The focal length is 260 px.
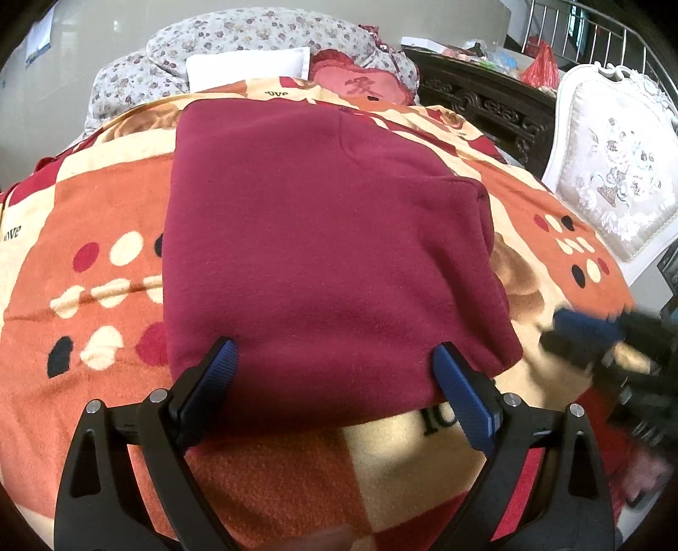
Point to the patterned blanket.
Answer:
(85, 203)

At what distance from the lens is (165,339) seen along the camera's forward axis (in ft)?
0.378

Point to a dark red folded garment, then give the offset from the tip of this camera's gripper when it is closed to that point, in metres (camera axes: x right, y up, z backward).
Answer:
[331, 237], offset (-0.002, 0.055, 0.001)

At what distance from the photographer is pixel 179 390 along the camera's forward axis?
0.069 m

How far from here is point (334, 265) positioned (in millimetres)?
122

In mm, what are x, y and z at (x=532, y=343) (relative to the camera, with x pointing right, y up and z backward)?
(140, -47, -142)

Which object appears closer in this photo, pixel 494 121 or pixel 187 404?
pixel 187 404

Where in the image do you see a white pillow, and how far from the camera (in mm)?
(250, 65), 590 mm

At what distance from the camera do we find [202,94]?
328mm

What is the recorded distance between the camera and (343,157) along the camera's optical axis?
16.4cm

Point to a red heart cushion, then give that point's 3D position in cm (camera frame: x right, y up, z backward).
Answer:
(360,85), at (8.7, 66.7, -72.5)

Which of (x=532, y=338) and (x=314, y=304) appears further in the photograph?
(x=532, y=338)

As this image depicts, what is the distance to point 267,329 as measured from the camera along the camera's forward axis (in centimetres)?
10.7

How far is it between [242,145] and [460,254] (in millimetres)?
147

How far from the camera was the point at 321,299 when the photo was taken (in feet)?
0.371

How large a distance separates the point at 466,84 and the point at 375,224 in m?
1.278

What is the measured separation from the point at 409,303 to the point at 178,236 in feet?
0.397

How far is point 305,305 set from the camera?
0.112 meters

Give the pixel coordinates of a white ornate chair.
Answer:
[614, 169]

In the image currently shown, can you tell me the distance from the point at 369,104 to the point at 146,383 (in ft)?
2.081

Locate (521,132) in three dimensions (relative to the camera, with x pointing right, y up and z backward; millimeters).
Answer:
(755, 590, -741)

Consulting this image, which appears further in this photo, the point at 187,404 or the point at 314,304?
the point at 314,304
